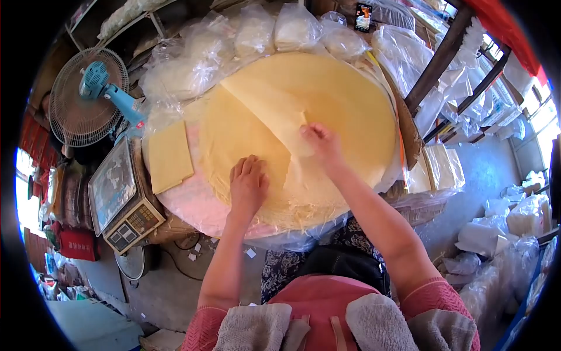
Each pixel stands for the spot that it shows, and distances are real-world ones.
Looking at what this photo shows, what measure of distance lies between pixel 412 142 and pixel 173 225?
748 millimetres

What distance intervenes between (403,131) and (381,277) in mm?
416

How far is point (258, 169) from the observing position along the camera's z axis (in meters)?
0.389

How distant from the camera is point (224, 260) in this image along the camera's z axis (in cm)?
30.7

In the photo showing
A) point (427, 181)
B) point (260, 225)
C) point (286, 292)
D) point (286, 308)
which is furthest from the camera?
point (427, 181)

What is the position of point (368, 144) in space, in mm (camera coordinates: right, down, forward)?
(198, -87, 424)

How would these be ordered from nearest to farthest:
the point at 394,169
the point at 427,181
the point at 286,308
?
the point at 286,308 → the point at 394,169 → the point at 427,181

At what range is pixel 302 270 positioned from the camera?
434 mm

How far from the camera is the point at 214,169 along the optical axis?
1.415 ft

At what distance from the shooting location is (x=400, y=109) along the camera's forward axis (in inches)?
17.70

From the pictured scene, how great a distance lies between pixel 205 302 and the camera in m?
0.257

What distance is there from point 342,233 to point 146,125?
2.435ft

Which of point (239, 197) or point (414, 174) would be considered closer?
point (239, 197)

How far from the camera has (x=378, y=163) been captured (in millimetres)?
436

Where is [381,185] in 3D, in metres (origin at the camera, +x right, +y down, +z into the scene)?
(0.252, 0.018, 0.456)

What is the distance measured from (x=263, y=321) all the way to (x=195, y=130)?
51.1cm

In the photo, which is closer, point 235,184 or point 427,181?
point 235,184

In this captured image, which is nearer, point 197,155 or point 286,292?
point 286,292

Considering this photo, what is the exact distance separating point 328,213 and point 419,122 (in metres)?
0.427

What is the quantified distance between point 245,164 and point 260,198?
85 millimetres

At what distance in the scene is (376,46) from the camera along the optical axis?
0.527m

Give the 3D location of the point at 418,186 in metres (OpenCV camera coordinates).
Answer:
(0.514, 0.031, 0.591)

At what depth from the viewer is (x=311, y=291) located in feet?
1.027
